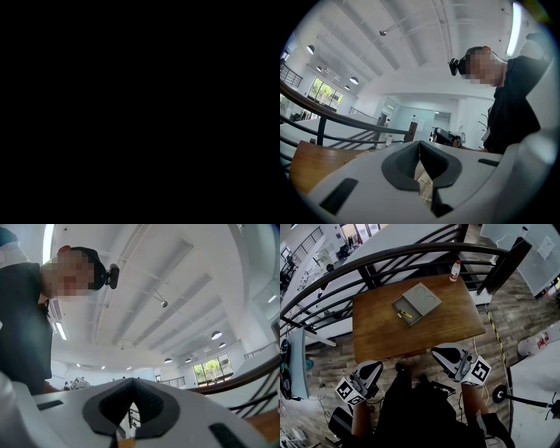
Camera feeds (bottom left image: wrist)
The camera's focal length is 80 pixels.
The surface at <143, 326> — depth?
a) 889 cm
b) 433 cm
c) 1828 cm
b
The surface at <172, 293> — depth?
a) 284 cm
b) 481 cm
a
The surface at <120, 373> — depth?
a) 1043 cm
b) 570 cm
b
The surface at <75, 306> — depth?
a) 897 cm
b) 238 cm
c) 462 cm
b
